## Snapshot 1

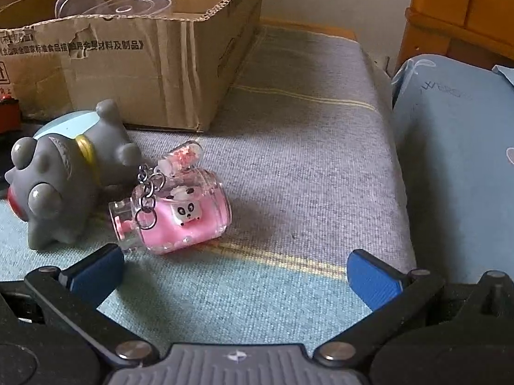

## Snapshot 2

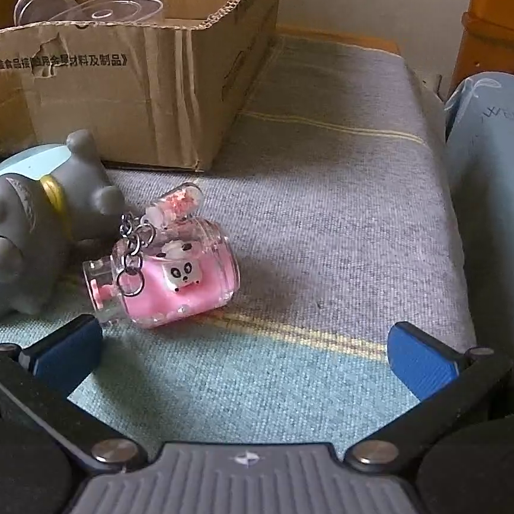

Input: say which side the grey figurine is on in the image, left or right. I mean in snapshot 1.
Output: left
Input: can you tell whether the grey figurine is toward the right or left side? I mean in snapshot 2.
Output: left
